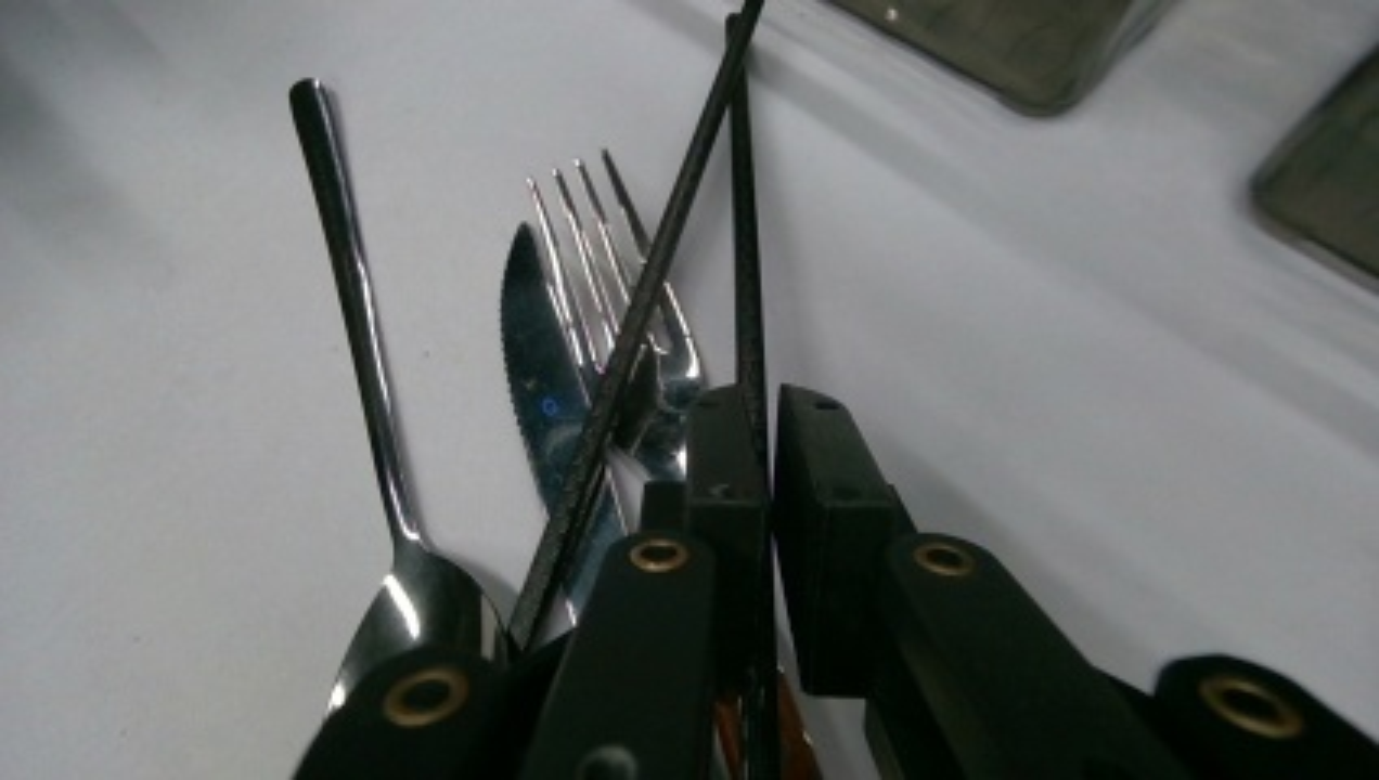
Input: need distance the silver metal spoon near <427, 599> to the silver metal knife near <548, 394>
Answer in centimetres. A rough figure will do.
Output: 4 cm
